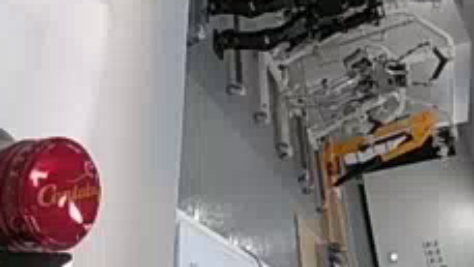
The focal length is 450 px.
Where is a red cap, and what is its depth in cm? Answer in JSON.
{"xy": [42, 191], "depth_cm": 13.9}
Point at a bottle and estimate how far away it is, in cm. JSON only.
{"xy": [5, 191], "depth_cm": 13.6}
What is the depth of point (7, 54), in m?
0.318
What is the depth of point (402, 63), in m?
3.857
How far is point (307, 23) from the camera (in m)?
3.063
